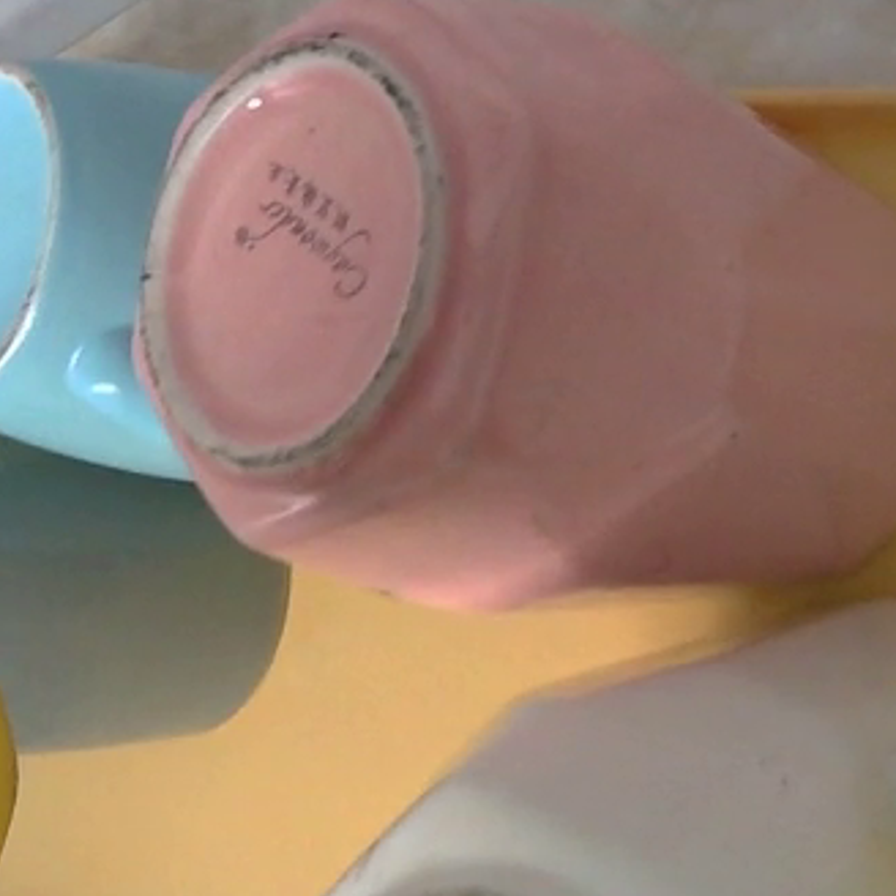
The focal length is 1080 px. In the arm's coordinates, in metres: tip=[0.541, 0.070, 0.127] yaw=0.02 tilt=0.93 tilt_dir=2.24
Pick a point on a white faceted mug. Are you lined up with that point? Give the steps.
White faceted mug: pixel (768, 790)
Spot straight below the gripper: (502, 727)
Offset right in the image ≈ 0.020 m
Offset up in the image ≈ -0.005 m
Image right, in the arm's axes = (cos(yaw), sin(yaw)) = (cos(0.02), sin(0.02)) = (1.000, 0.020)
Image up, in the arm's axes = (-sin(yaw), cos(yaw)) = (-0.020, 1.000)
Move = offset right × image right + offset up × image up = 0.020 × (1.000, 0.020) + (-0.005) × (-0.020, 1.000) = (0.020, -0.005) m
Goal = tip + move = (0.541, 0.070) + (0.020, -0.005) = (0.561, 0.065) m
Length of the move = √(0.020² + (-0.005)²) = 0.021 m
Lined up (within 0.02 m)? 0.021 ≥ 0.02, so no
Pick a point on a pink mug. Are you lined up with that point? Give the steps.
Pink mug: pixel (550, 318)
Spot straight below the gripper: (502, 727)
Offset right in the image ≈ 0.006 m
Offset up in the image ≈ 0.037 m
Image right, in the arm's axes = (cos(yaw), sin(yaw)) = (cos(0.02), sin(0.02)) = (1.000, 0.020)
Image up, in the arm's axes = (-sin(yaw), cos(yaw)) = (-0.020, 1.000)
Move = offset right × image right + offset up × image up = 0.006 × (1.000, 0.020) + 0.037 × (-0.020, 1.000) = (0.005, 0.037) m
Goal = tip + move = (0.541, 0.070) + (0.005, 0.037) = (0.546, 0.107) m
Length of the move = √(0.005² + 0.037²) = 0.037 m
Lined up (within 0.02 m)? 0.037 ≥ 0.02, so no
